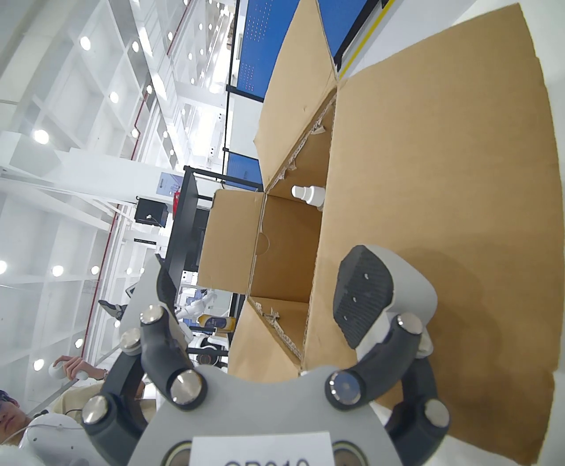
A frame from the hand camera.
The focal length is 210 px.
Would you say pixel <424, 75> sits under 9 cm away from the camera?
nope
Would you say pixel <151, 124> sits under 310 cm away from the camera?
nope
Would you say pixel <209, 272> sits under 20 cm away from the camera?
nope
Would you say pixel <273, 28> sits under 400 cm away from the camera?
yep
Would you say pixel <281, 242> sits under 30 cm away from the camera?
nope
